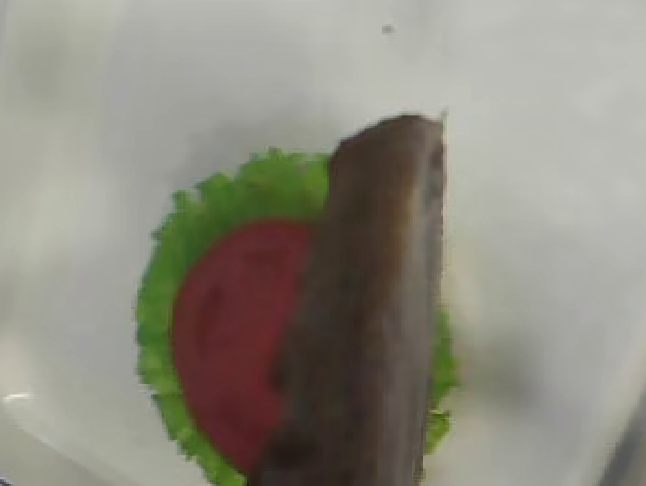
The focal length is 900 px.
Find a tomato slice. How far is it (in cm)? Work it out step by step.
Location: (235, 305)
Edge pixels: (214, 444), (250, 224)
Size in the image = sqrt((250 - 214)**2 + (444 - 224)**2) = 223 px
True size ~ 7.4 cm
Depth = focal length * true size / size in the image = 900 * 7.4 / 223 = 29.9 cm
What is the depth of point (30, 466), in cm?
35.8
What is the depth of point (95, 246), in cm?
33.8
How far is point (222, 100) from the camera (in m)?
0.302
